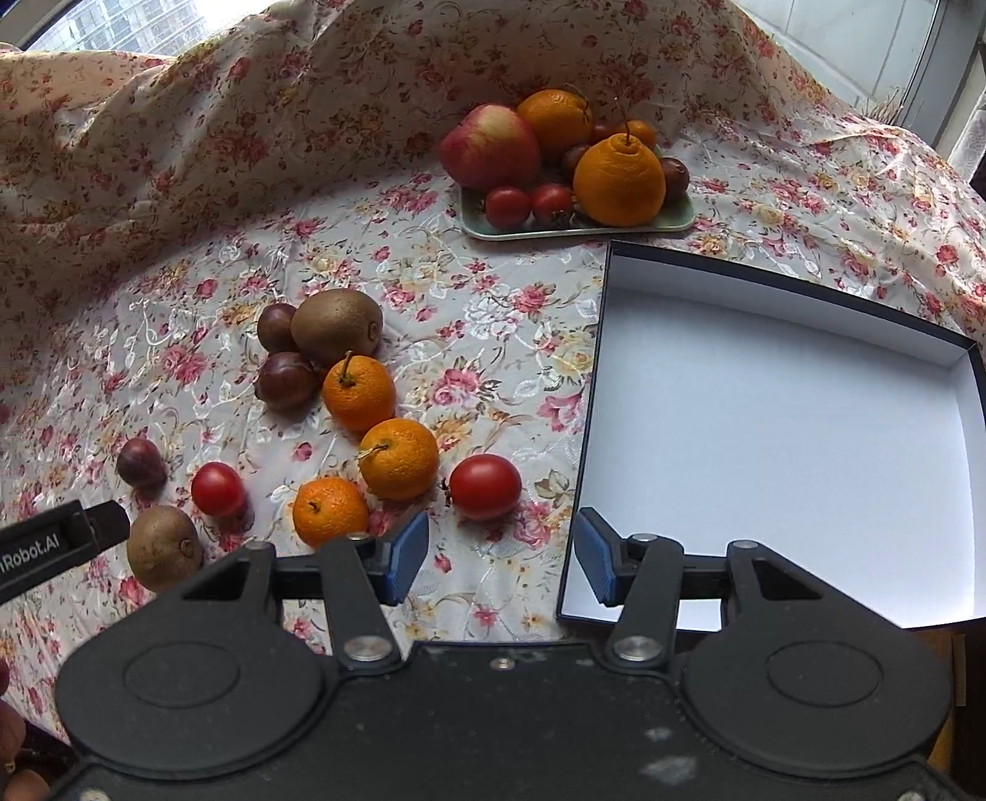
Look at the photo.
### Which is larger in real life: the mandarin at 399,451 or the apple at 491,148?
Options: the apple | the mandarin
the apple

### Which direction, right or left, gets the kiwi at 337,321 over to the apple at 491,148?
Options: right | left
right

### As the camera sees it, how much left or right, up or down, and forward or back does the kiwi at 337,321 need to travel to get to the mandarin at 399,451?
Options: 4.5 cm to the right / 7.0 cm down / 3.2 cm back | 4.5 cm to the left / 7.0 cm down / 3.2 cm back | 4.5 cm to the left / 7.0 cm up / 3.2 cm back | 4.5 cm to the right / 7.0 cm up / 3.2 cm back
4.5 cm to the right / 7.0 cm down / 3.2 cm back

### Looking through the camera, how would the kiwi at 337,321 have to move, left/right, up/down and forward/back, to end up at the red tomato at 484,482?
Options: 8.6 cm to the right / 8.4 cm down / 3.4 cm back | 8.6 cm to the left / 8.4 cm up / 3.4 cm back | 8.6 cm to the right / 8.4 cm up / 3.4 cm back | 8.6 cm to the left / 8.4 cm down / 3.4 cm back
8.6 cm to the right / 8.4 cm down / 3.4 cm back

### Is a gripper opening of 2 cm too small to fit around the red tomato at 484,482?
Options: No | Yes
Yes

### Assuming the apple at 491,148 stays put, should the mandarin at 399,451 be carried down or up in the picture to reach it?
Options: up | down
up

